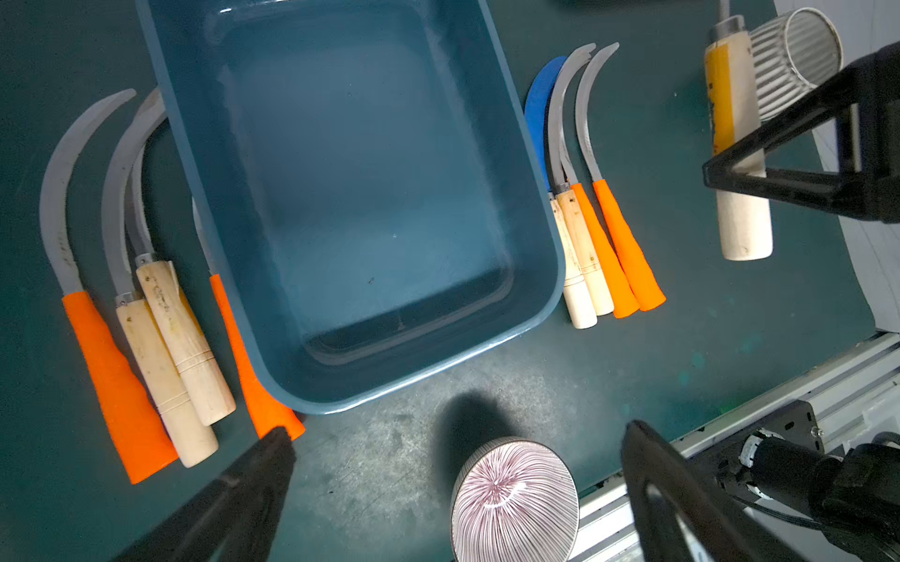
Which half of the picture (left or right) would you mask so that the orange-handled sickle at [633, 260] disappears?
right

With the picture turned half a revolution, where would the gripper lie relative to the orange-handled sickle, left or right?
right

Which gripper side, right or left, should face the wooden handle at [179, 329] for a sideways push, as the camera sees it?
left

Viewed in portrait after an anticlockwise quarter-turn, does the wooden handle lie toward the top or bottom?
bottom

